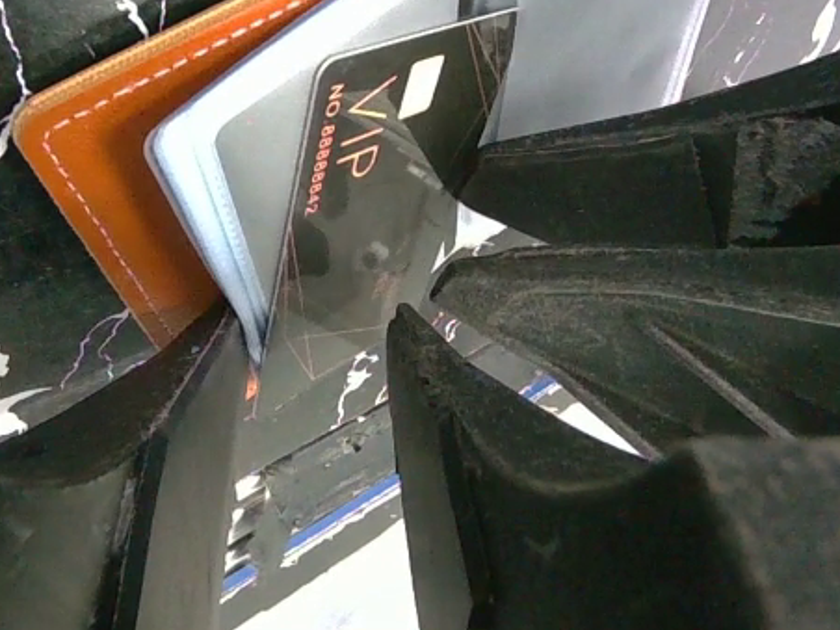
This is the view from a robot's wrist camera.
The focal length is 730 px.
Q1. Would the dark VIP card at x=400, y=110 remain out ahead of the end effector after it moves 2.6 cm forward?
A1. no

Q2. Please say if the dark VIP card is on the left or right of the tool.
A2. My answer: right.

